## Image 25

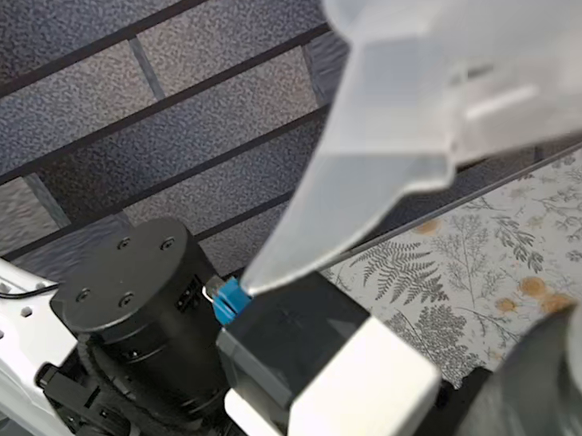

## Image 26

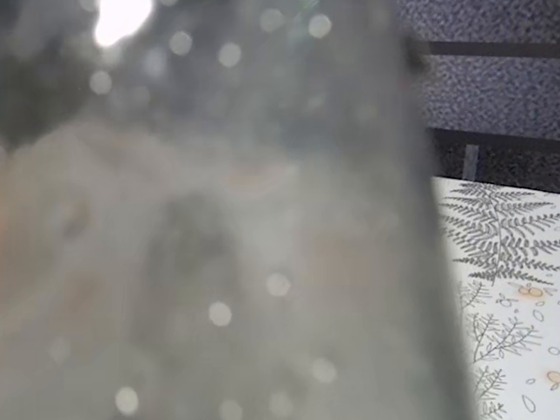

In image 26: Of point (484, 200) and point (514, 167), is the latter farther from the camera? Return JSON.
{"value": true}
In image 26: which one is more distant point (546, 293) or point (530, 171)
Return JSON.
{"value": "point (530, 171)"}
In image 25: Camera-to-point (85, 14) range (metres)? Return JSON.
{"value_m": 0.559}
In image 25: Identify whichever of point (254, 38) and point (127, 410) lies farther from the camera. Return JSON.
{"value": "point (254, 38)"}
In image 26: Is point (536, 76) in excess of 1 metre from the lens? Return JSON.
{"value": false}
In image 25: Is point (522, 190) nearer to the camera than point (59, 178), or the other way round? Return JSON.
{"value": "point (59, 178)"}
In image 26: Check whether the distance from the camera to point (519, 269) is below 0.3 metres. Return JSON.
{"value": false}
